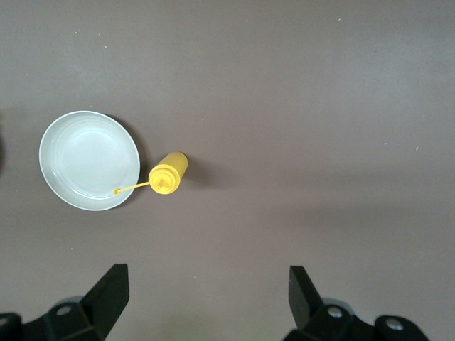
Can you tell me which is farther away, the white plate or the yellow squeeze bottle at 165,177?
The white plate
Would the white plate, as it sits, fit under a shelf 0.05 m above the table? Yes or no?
Yes
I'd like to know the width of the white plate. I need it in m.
0.199 m
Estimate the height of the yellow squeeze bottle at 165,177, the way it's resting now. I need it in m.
0.155 m
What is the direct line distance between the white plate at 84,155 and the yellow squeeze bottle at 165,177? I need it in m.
0.246 m
